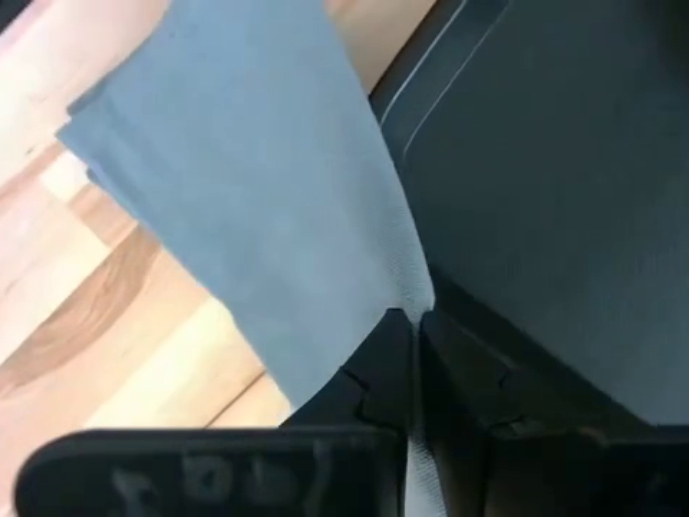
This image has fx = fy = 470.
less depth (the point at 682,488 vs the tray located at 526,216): the point at 682,488
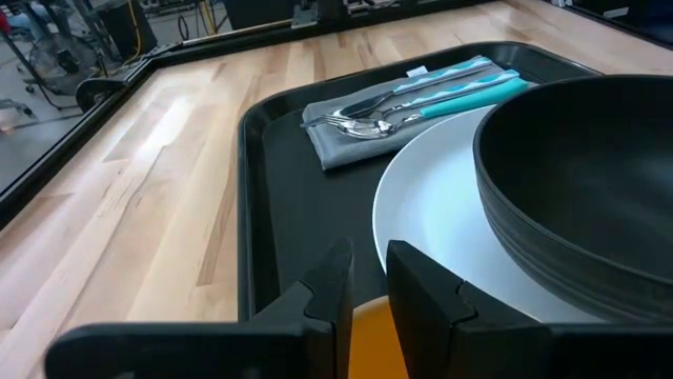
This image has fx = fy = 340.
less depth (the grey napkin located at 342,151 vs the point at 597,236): the point at 597,236
